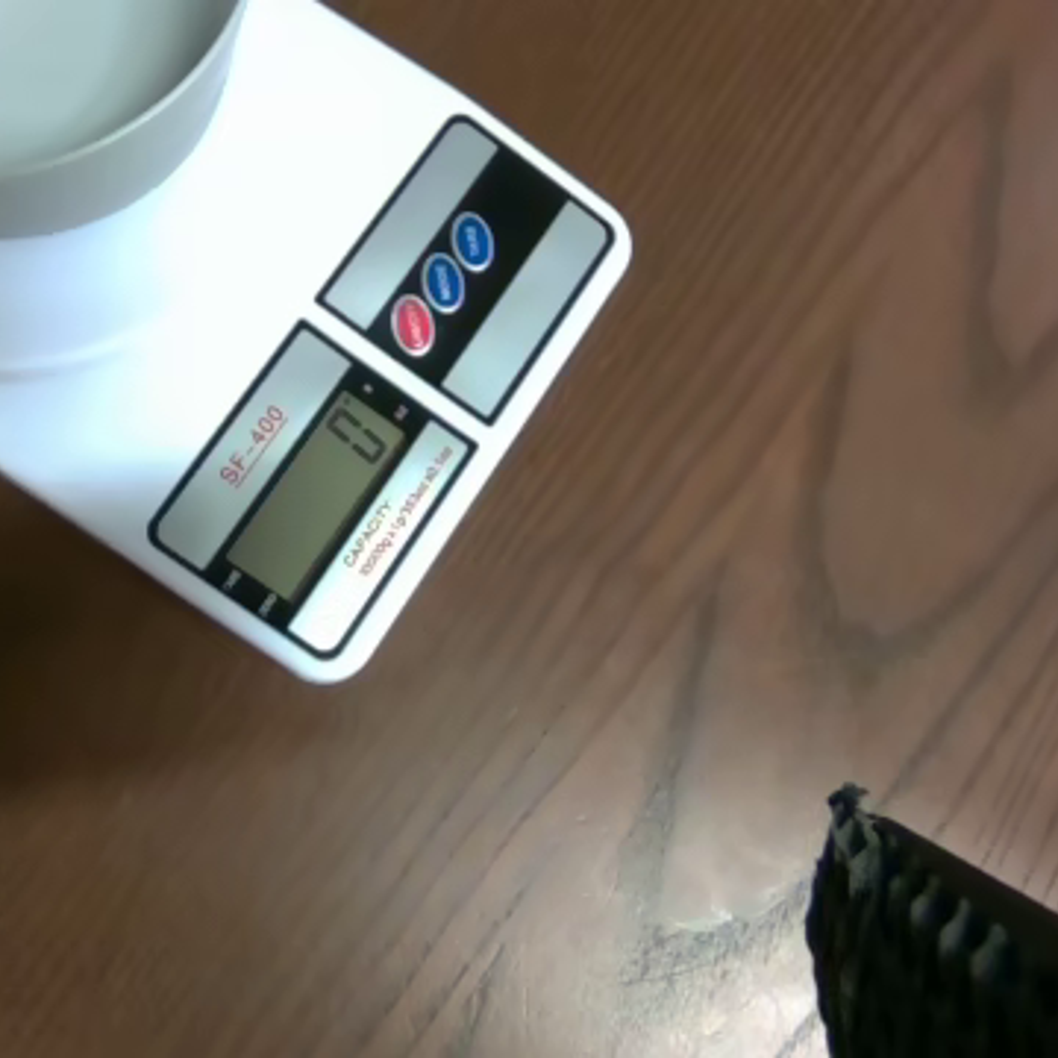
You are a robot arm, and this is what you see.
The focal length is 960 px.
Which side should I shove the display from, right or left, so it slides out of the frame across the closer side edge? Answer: Right.
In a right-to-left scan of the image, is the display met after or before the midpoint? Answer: After.
